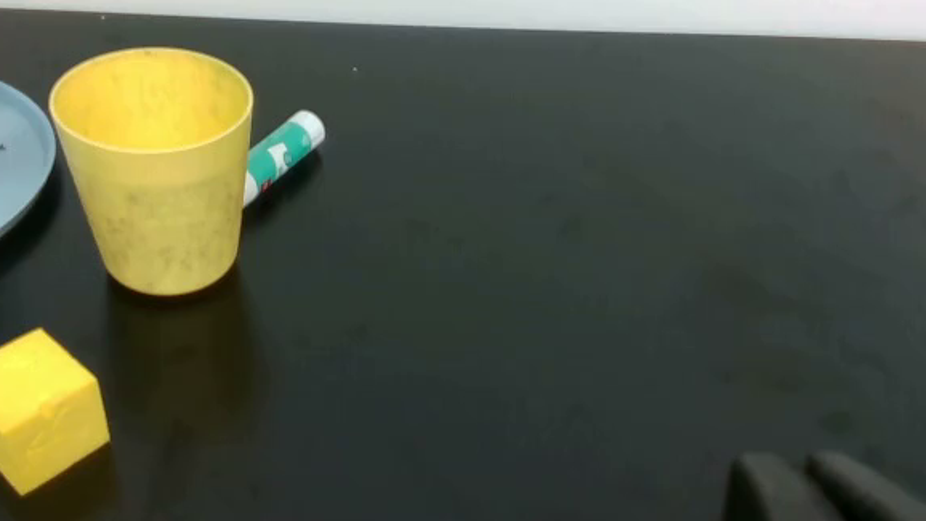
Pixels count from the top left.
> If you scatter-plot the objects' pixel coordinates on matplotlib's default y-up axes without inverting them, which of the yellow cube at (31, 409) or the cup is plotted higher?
The yellow cube.
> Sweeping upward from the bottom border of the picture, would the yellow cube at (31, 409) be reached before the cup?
Yes.
